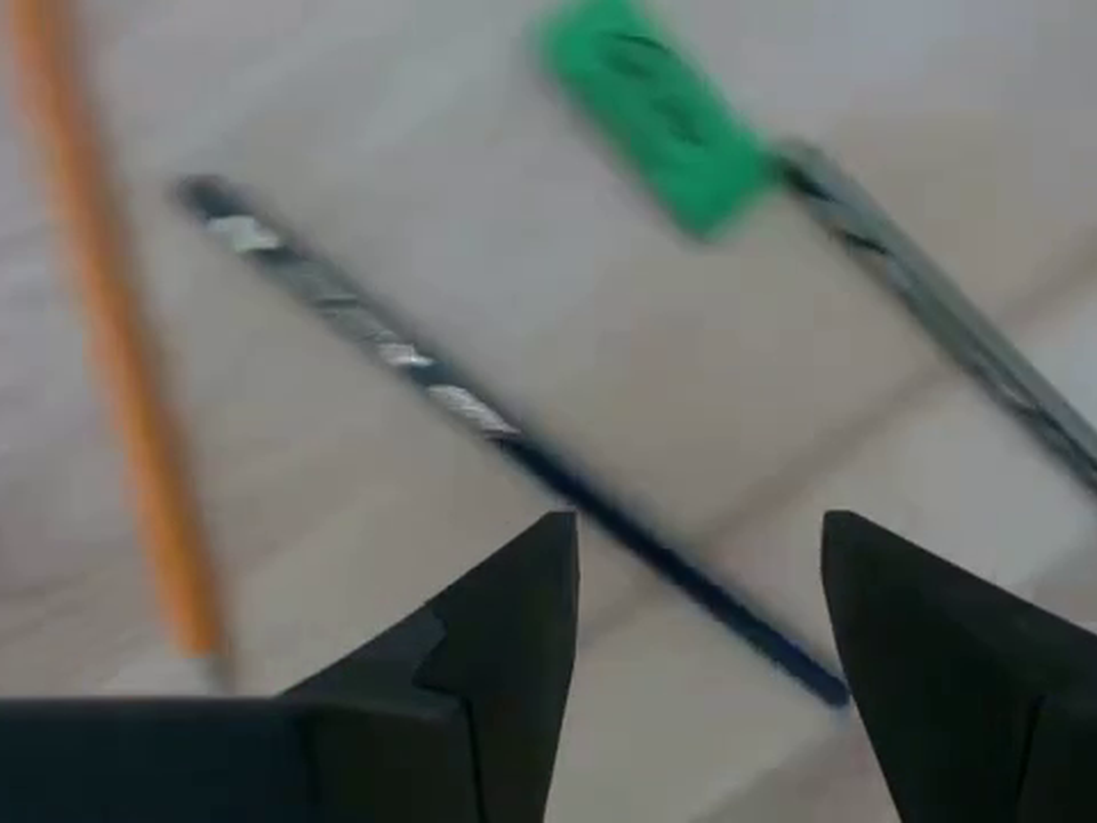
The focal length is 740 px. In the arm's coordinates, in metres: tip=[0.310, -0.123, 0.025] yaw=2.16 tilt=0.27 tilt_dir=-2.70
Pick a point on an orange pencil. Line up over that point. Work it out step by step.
Orange pencil: pixel (117, 344)
Spot straight below the gripper: (683, 506)
Gap right in the image: about -0.105 m
Gap up in the image: about 0.030 m
Image right, in the arm's axes = (cos(yaw), sin(yaw)) = (cos(2.16), sin(2.16)) = (-0.556, 0.831)
Image up, in the arm's axes = (-sin(yaw), cos(yaw)) = (-0.831, -0.556)
Move = gap right * image right + gap up * image up = -0.105 * (-0.556, 0.831) + 0.030 * (-0.831, -0.556) = (0.033, -0.104) m
Target = tip + move = (0.310, -0.123) + (0.033, -0.104) = (0.343, -0.227) m
Length of the move = sqrt(0.033^2 + (-0.104)^2) = 0.109 m
Lined up before the move (within 0.02 m)? 0.109 >= 0.02, so no
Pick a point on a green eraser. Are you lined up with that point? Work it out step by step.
Green eraser: pixel (654, 115)
Spot straight below the gripper: (683, 506)
Gap right in the image: about -0.006 m
Gap up in the image: about 0.070 m
Image right, in the arm's axes = (cos(yaw), sin(yaw)) = (cos(2.16), sin(2.16)) = (-0.556, 0.831)
Image up, in the arm's axes = (-sin(yaw), cos(yaw)) = (-0.831, -0.556)
Move = gap right * image right + gap up * image up = -0.006 * (-0.556, 0.831) + 0.070 * (-0.831, -0.556) = (-0.055, -0.044) m
Target = tip + move = (0.310, -0.123) + (-0.055, -0.044) = (0.255, -0.167) m
Length of the move = sqrt((-0.055)^2 + (-0.044)^2) = 0.070 m
Lined up (within 0.02 m)? 0.070 >= 0.02, so no
